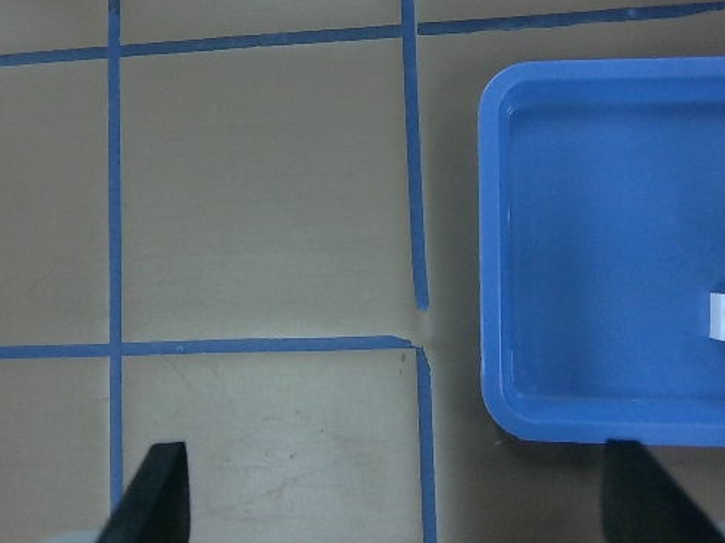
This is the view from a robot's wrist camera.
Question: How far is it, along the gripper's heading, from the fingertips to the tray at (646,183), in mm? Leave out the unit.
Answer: 343

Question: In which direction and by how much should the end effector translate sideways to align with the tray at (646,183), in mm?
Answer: right 208

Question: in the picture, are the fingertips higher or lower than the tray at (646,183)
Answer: lower

